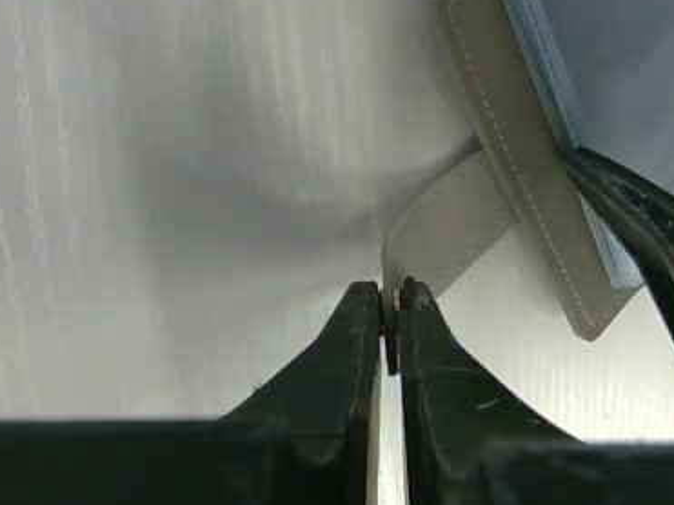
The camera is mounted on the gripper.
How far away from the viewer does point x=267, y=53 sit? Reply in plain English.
Point x=267, y=53 sits about 5.4 in away.

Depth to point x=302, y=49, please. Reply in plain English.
Roughly 5.5 in from the viewpoint.

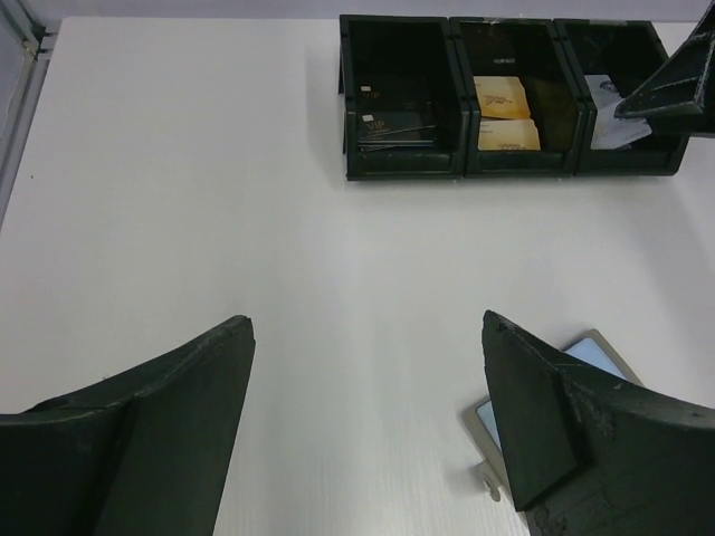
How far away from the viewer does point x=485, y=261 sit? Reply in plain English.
Point x=485, y=261 sits about 17.3 in away.

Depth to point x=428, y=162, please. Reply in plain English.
Roughly 17.4 in from the viewpoint.

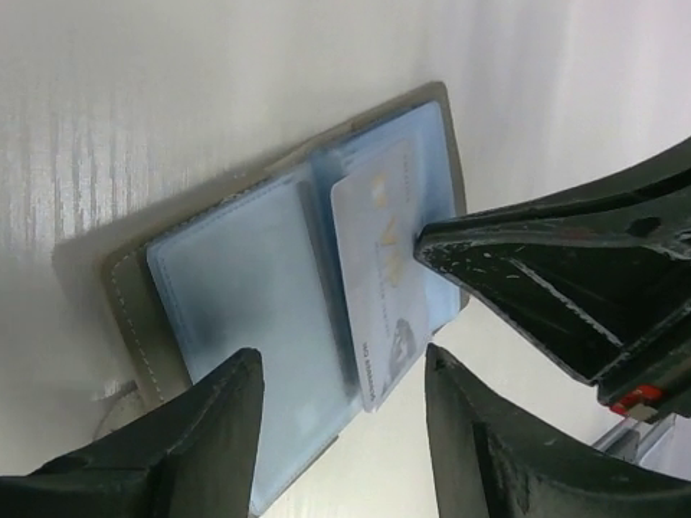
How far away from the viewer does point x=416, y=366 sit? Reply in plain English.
Point x=416, y=366 sits about 9.9 in away.

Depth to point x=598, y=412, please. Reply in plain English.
Roughly 18.6 in from the viewpoint.

